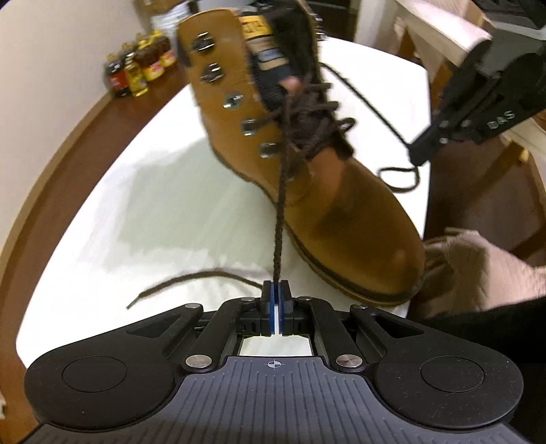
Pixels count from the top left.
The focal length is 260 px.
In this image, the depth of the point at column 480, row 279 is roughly 47.5 cm.
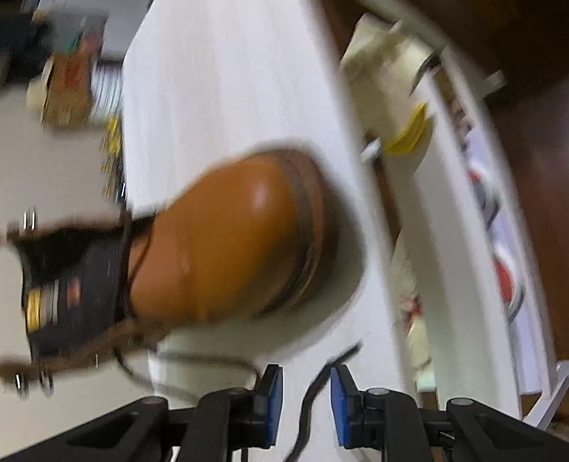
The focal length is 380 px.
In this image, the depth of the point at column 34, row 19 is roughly 162.9 cm.
